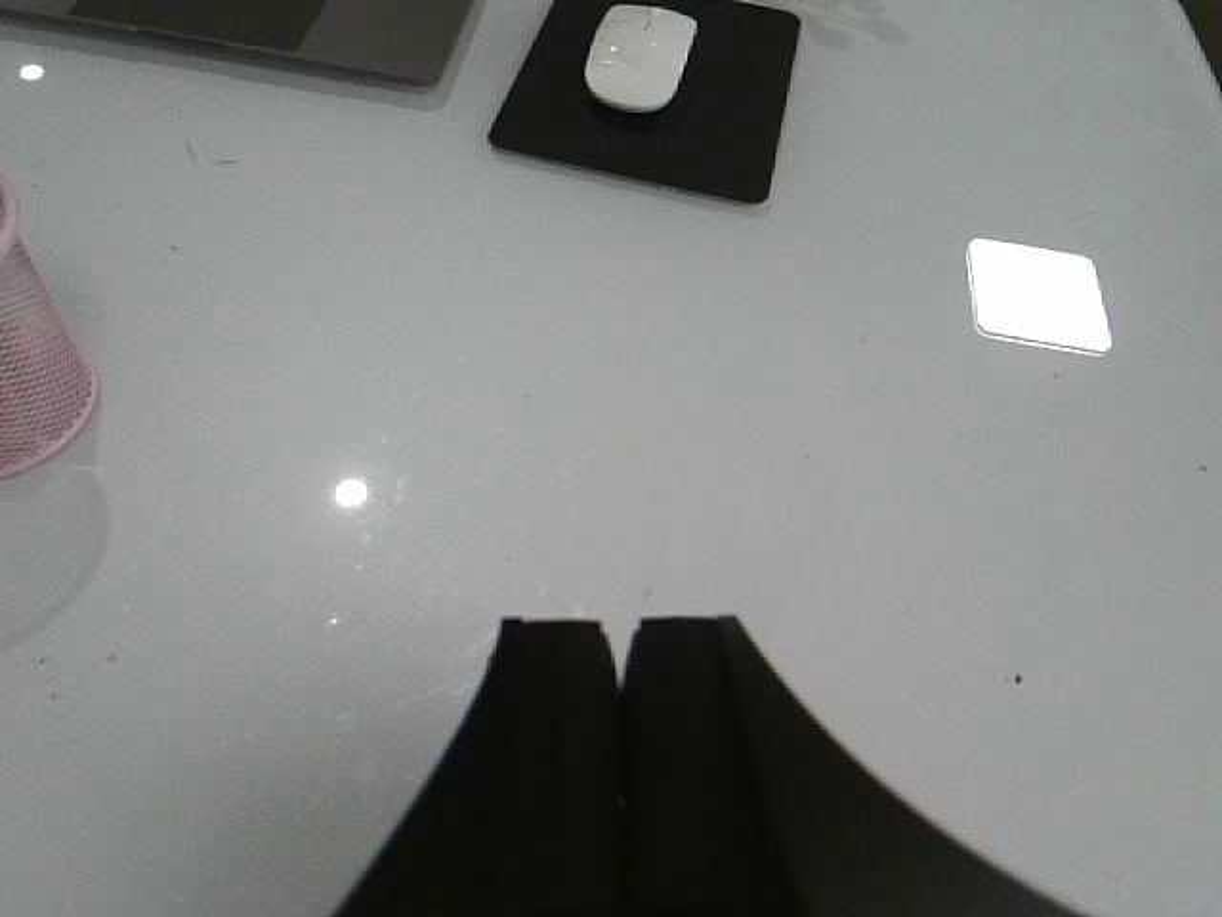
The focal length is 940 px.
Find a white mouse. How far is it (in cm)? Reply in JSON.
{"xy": [642, 42], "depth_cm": 57.5}
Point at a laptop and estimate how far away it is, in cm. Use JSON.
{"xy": [388, 39], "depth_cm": 57.5}
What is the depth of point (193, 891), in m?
0.305
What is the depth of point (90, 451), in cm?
39.6
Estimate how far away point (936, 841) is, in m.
0.075
